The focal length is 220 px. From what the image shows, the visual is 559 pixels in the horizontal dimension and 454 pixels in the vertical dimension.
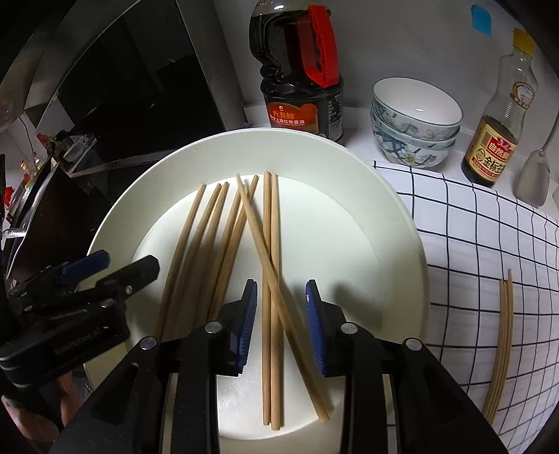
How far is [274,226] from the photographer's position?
19.4 centimetres

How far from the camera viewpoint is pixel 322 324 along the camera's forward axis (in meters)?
0.08

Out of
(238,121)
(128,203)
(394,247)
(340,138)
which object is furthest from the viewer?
(238,121)

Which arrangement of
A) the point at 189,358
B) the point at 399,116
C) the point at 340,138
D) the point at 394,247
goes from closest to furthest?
the point at 189,358 → the point at 394,247 → the point at 399,116 → the point at 340,138

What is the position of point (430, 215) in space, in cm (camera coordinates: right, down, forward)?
(16.7, -2.5, 19.6)

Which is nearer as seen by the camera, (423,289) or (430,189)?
(423,289)

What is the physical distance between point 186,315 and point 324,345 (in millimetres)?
142

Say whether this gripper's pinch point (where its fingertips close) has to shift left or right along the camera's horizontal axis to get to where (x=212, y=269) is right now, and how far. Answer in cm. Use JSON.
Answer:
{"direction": "left", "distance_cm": 6.2}

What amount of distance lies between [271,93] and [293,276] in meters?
0.20

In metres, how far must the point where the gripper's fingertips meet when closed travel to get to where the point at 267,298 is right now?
0.04

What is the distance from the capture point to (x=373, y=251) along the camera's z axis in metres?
0.17

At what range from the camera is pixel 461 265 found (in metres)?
0.17

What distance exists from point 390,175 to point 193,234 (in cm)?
22.9

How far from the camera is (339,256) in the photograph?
0.17m

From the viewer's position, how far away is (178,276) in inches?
7.47

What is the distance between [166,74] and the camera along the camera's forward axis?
0.20 meters

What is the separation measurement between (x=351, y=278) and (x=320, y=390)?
0.301 feet

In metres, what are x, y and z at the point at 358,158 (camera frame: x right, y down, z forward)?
(0.060, -0.061, 0.149)

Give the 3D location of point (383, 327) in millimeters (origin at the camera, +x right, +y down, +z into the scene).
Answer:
(75, 65, 135)

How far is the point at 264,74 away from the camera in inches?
7.51

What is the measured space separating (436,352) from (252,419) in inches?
6.57

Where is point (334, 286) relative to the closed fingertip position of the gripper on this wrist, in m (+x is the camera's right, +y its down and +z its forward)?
(0.042, 0.002, 0.035)

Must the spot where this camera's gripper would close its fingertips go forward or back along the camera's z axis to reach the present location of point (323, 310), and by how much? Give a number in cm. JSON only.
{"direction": "back", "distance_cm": 3.7}

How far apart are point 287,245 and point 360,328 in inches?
4.67

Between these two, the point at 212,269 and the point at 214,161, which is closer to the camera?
the point at 212,269

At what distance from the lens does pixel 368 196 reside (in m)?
0.15

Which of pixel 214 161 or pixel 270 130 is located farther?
pixel 214 161
